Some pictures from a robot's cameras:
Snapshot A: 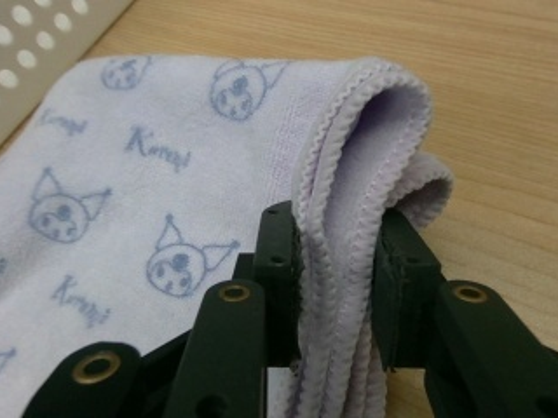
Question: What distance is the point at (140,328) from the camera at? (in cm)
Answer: ~9.9 cm

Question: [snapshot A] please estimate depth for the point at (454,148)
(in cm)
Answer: ~13.8 cm

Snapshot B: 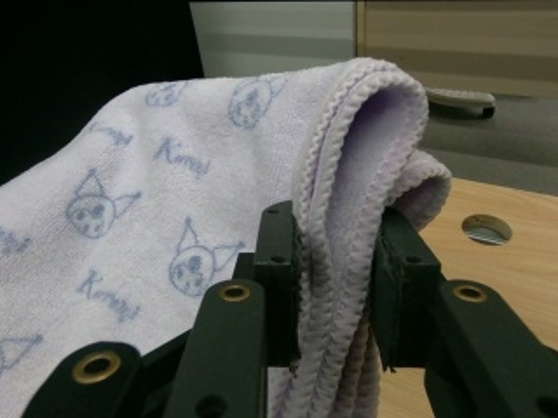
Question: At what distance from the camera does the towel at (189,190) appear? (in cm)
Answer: ~12.8 cm

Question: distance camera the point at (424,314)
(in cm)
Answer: ~7.1 cm

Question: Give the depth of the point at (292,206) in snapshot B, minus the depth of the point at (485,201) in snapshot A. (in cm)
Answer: -3.2 cm

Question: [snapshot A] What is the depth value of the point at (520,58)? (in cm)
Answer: ~14.8 cm

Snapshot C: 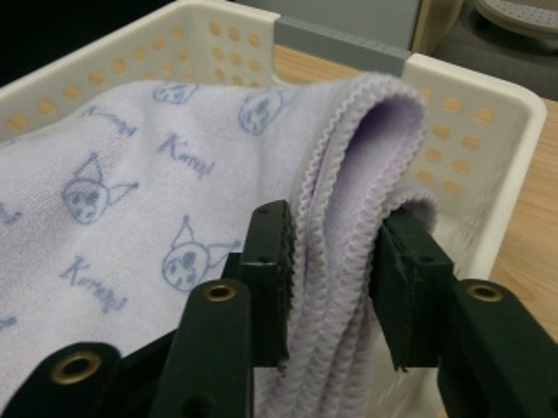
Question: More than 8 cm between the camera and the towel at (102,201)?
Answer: Yep

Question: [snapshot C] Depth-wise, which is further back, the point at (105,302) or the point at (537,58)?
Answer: The point at (537,58)

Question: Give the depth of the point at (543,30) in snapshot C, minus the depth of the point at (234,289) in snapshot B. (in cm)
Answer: 123.7 cm

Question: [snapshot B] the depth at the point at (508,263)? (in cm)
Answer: ~35.2 cm

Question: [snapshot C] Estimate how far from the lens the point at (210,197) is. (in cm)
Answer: ~12.2 cm

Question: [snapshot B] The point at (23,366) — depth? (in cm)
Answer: ~10.9 cm

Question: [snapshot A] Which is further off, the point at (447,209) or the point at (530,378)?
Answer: The point at (447,209)

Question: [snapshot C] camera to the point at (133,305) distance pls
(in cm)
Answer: ~11.0 cm

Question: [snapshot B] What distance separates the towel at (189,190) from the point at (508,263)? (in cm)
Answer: ~34.1 cm

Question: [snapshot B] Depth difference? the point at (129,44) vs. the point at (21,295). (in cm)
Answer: ~106.0 cm

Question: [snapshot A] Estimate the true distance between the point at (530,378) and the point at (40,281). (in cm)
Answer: ~12.4 cm

